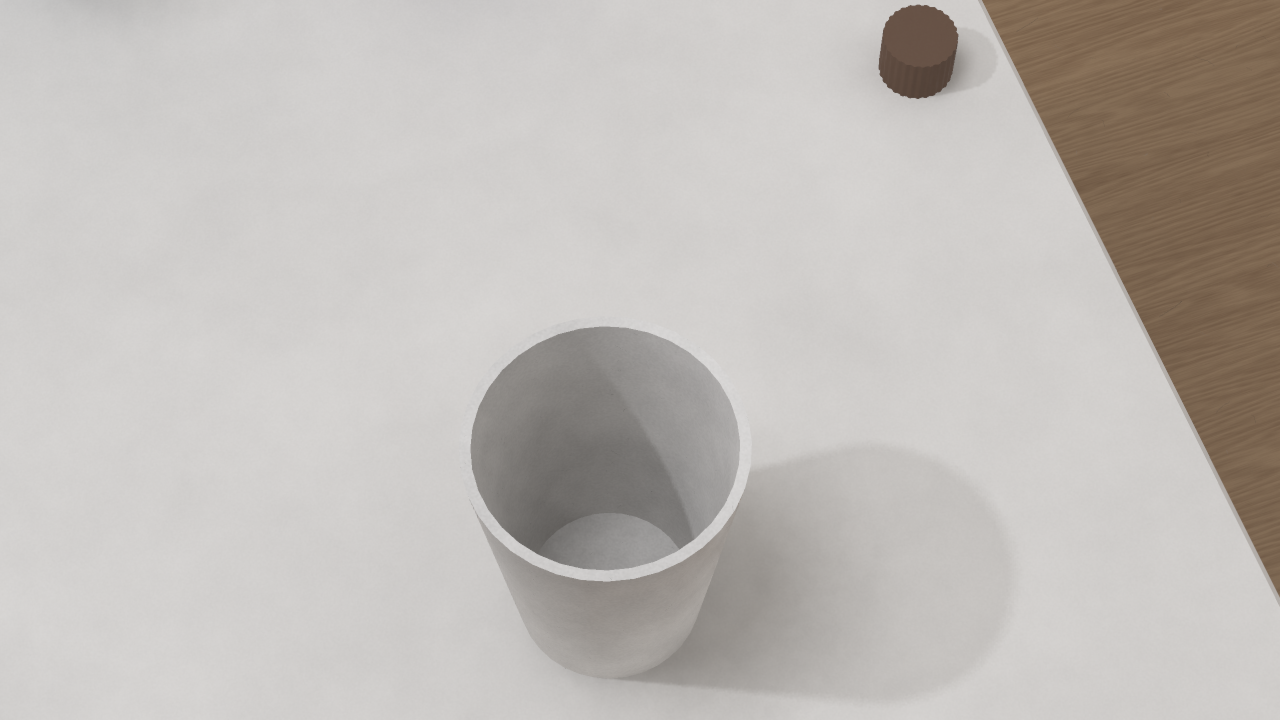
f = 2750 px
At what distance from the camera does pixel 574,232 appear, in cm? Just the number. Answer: 84.7
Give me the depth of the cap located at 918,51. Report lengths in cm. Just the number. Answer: 85.5
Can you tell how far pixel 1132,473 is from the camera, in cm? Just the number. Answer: 80.9
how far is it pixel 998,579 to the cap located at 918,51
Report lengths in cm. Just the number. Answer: 17.2
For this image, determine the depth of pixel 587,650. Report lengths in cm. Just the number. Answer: 75.3
